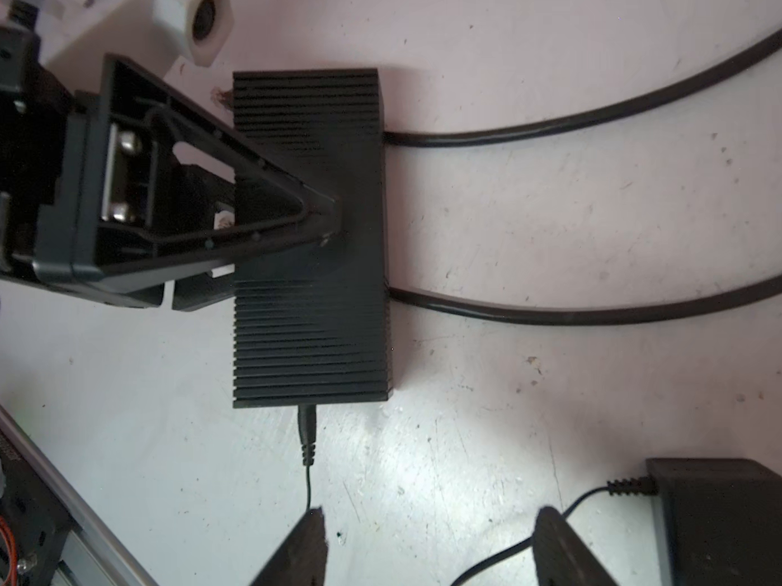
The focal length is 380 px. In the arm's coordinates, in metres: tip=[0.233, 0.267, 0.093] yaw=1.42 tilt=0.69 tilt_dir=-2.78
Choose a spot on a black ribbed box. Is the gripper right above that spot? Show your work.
Black ribbed box: at (312, 293)
Going straight down, the gripper lands at: (486, 454)
Offset right in the picture ≈ -0.068 m
Offset up in the picture ≈ 0.068 m
Picture right, in the arm's axes = (cos(yaw), sin(yaw)) = (cos(1.42), sin(1.42)) = (0.150, 0.989)
Picture up, in the arm's axes = (-sin(yaw), cos(yaw)) = (-0.989, 0.150)
Move = offset right · picture right + offset up · picture up = -0.068 · (0.150, 0.989) + 0.068 · (-0.989, 0.150) = (-0.077, -0.057) m
Goal = tip + move = (0.233, 0.267) + (-0.077, -0.057) = (0.156, 0.210) m
Length of the move = √((-0.077)² + (-0.057)²) = 0.096 m
Lined up (within 0.02 m)? 0.096 ≥ 0.02, so no
